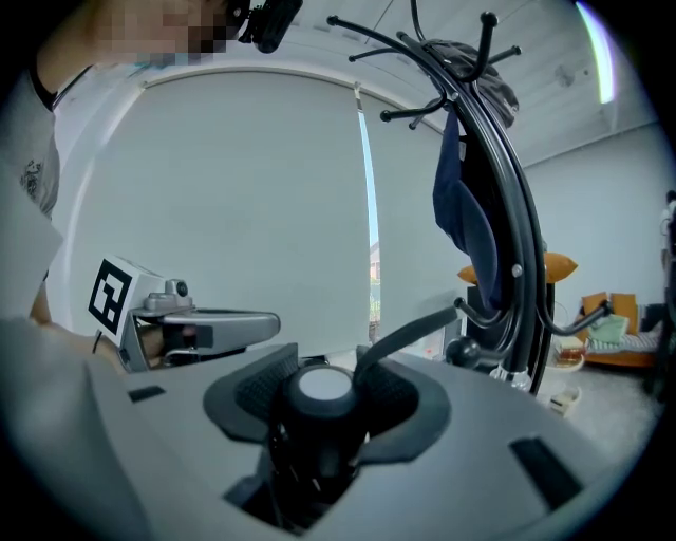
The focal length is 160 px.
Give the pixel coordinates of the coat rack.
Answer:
(486, 40)

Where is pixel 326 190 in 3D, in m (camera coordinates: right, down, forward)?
(-0.027, -0.375, 0.711)

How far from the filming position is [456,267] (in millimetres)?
984

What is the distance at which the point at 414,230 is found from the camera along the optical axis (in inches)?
34.05

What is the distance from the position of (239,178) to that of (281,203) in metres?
0.228

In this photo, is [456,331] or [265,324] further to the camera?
[456,331]

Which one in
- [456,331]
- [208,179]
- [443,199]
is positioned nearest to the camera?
[443,199]

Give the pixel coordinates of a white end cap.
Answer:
(320, 383)

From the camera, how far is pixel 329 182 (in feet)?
2.352

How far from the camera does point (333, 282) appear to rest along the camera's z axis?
0.692 m

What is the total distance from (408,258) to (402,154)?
0.738 m

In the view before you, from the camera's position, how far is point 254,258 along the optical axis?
0.593 m

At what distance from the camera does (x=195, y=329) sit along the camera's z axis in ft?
0.327

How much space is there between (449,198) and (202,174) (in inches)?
34.38

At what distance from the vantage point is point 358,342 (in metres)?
0.713

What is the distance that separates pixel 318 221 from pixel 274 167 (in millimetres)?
332

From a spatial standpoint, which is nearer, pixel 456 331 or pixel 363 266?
pixel 363 266

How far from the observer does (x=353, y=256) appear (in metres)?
0.730

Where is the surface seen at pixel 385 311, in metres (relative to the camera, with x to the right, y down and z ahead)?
(0.260, 0.207, 0.756)
